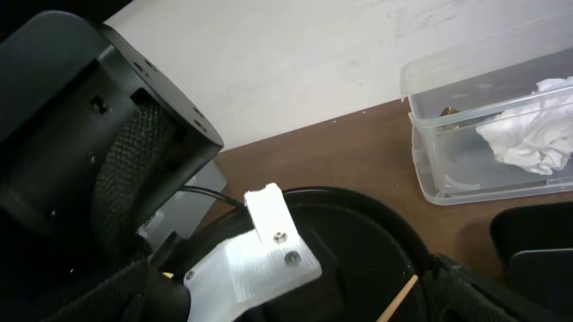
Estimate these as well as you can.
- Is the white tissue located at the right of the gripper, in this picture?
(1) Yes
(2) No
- 1
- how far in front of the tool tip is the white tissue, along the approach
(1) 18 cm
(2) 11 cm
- 1
